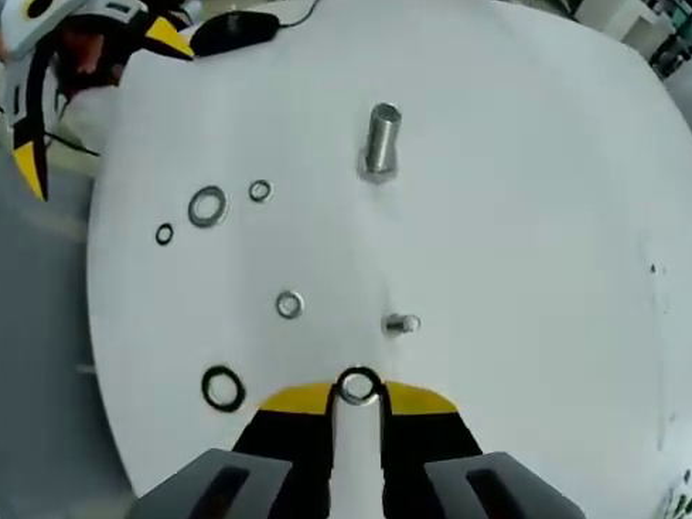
(1) Which object has the greater depth, pixel (377, 115) or pixel (252, 317)?
Options: pixel (252, 317) | pixel (377, 115)
Solution: pixel (252, 317)
(2) Pixel (208, 125) closer than 47 cm to the lens?
Options: No | Yes
Solution: Yes
(3) distance from camera to pixel (183, 260)?
Options: 21.1 cm | 14.2 cm | 31.2 cm
Solution: 21.1 cm
(4) Taking depth into account, what's the distance between pixel (593, 277) and pixel (252, 317)?
Options: 15.3 cm | 29.6 cm | 7.9 cm
Solution: 29.6 cm
(5) Give an estimate of the distance between pixel (208, 125) and pixel (377, 115).
Options: 17.2 cm | 3.8 cm | 36.4 cm | 8.1 cm
Solution: 17.2 cm
(6) What depth does the camera see pixel (565, 355) at?
Options: 19.3 cm | 9.5 cm | 4.7 cm
Solution: 19.3 cm
(7) Kindly provide the distance between pixel (549, 439) and pixel (565, 355).
Options: 3.7 cm | 7.4 cm
Solution: 7.4 cm
(8) whether pixel (593, 277) is farther from the viewer than pixel (549, 439)
Options: Yes | No
Solution: Yes
